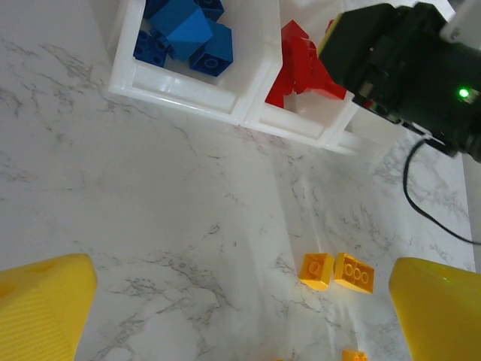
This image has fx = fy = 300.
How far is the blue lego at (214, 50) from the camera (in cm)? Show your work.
Actual span ≈ 4.9 cm
Endpoints: (205, 73), (226, 26)
Span in pixels = sqrt((226 - 205)^2 + (73 - 26)^2) = 51 px
Depth = focal length * actual span / span in pixels = 300 * 4.9 / 51 = 28.8 cm
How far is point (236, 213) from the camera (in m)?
0.295
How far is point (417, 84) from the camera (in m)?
0.188
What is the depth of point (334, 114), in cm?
33.2
